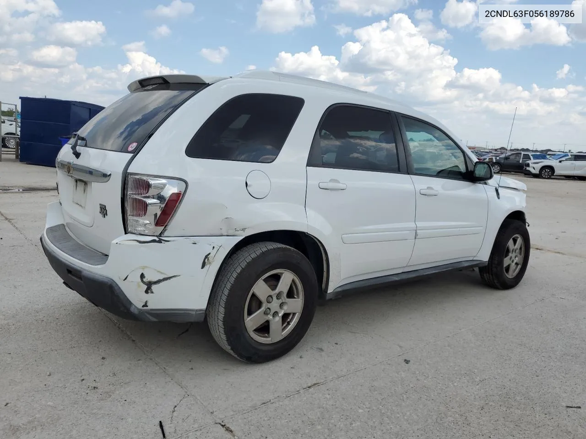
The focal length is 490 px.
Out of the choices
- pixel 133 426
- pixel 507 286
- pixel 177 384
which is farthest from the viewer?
pixel 507 286

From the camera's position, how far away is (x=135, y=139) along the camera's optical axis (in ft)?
9.32

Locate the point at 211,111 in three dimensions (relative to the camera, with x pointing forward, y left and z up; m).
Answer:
(2.86, 0.47, 0.63)

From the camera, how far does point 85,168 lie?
3.00 metres

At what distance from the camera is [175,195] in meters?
2.62

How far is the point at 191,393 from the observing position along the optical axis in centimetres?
269

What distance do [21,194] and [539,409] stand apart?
9.67 m

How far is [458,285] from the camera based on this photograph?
205 inches

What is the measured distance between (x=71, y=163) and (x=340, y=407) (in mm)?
2262

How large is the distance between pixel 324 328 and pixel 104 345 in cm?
156

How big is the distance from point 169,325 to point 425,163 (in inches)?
93.8

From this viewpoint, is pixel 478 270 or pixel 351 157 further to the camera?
pixel 478 270

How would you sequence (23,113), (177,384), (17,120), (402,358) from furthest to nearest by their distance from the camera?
(17,120) → (23,113) → (402,358) → (177,384)

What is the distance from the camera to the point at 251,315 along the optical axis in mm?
2959

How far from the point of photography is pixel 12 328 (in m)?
3.40

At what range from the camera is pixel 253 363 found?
10.0 ft

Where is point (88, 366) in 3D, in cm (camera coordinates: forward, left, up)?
(292, 121, -87)

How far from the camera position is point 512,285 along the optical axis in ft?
16.6

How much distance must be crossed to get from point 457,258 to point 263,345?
87.0 inches

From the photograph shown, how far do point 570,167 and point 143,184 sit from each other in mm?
29728

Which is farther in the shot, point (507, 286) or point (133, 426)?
point (507, 286)

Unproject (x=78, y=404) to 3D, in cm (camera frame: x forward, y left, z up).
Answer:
(252, 109, -95)

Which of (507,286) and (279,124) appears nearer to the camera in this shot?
(279,124)
